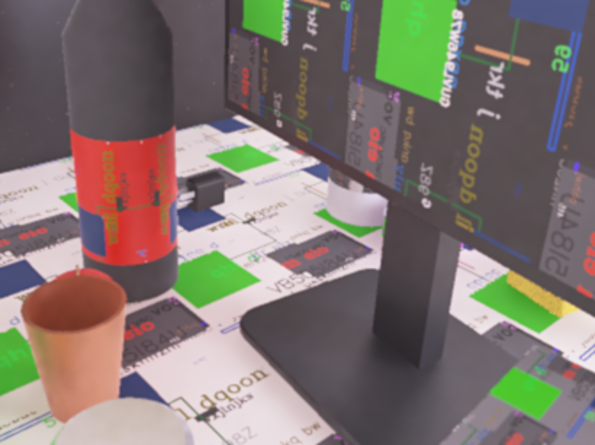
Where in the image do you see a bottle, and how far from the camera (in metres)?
(122, 123), 0.537 metres

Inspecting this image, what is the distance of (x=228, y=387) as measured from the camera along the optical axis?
52.8cm

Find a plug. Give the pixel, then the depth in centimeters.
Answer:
(203, 192), 76.7 centimeters

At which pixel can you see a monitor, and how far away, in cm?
(489, 97), 41.1 cm

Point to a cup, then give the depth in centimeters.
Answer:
[76,355], 44.8 centimeters

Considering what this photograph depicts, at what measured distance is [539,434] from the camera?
0.737ft

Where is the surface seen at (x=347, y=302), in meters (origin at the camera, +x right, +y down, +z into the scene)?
(0.044, 0.071, 0.620)

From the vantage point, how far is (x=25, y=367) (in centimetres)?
53.4

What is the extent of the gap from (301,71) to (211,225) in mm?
251

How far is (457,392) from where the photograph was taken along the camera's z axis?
525mm

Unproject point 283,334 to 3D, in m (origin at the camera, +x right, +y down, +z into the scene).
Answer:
(-0.012, 0.092, 0.574)

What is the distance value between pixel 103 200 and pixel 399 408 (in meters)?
0.29

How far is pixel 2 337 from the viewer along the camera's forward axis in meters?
0.56

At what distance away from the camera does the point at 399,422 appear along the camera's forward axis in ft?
1.62

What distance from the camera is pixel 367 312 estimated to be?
60.8 cm

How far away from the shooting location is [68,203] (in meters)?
0.78

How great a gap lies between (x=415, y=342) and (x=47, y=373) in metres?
0.27
